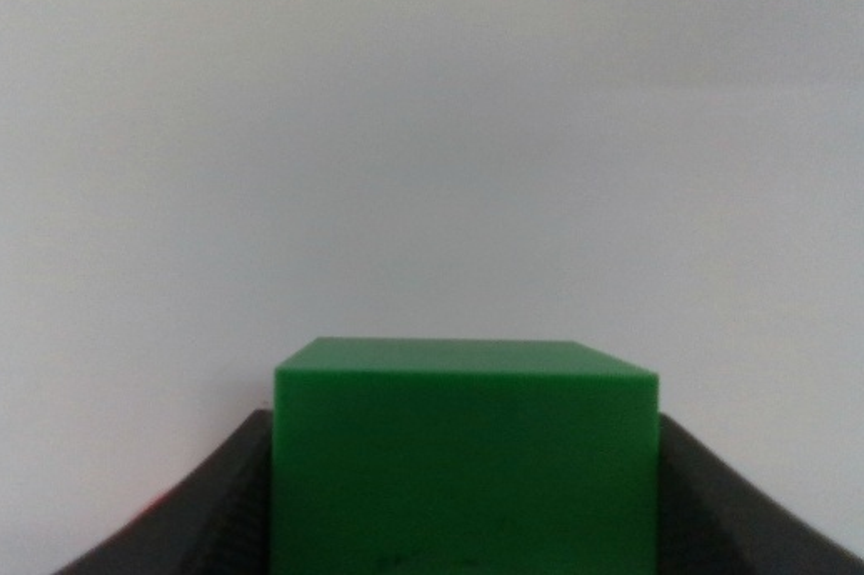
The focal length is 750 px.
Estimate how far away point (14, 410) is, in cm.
30.9
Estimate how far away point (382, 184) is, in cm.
31.4
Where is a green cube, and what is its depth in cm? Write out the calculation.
Pixel: (467, 447)
Edges: (272, 456), (656, 456)
Span in the image = 656 - 272 = 384 px
Physical span ≈ 5.3 cm
Depth = focal length · physical span / span in the image = 750 · 5.3 / 384 = 10.4 cm
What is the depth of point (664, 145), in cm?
31.4
